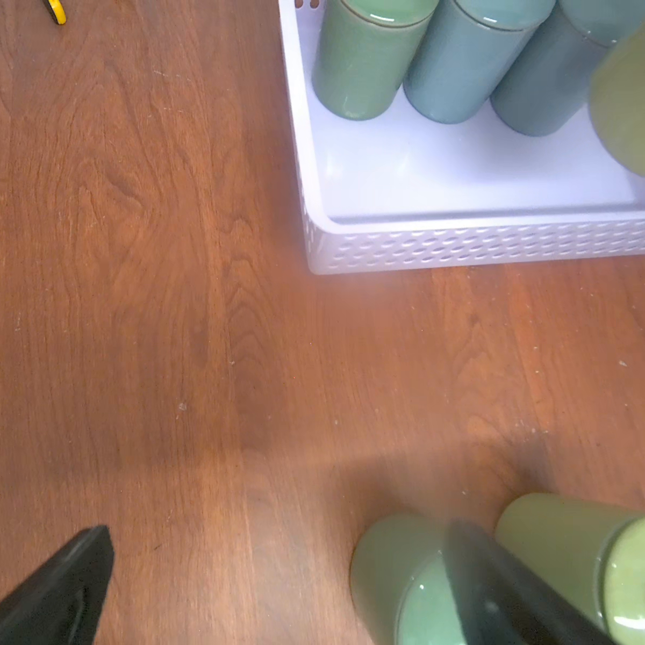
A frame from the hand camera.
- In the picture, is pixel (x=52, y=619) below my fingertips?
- Yes
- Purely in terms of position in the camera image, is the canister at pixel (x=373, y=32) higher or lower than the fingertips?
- Higher
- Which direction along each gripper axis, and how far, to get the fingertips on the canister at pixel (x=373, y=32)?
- Right 6.4cm; up 14.8cm; forward 25.2cm
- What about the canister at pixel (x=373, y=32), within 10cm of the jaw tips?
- No
